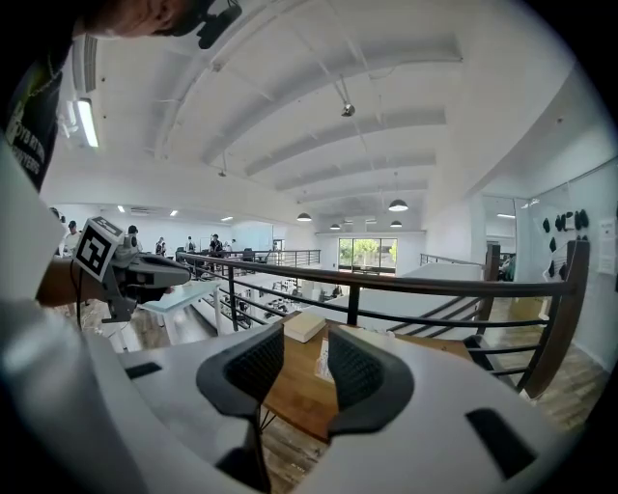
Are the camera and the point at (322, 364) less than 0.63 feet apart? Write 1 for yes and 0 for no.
0
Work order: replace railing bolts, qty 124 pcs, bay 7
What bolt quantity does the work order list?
124 pcs
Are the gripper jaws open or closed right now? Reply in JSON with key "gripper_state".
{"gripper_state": "open"}
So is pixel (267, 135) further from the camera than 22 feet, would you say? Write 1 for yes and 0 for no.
0
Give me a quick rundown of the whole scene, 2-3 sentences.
Fisheye view from a gripper on an upper level of a bright white interior with a curved, beamed ceiling and hanging lamps. Below the black jaws is a wooden surface with a pale block-shaped item on it, next to a railing. A person is partly in view at the left with a hand at a device carrying a black and white marker, and more people are in the background.
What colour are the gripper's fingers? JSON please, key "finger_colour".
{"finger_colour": "black"}
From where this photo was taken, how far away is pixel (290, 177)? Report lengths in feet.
16.2 feet
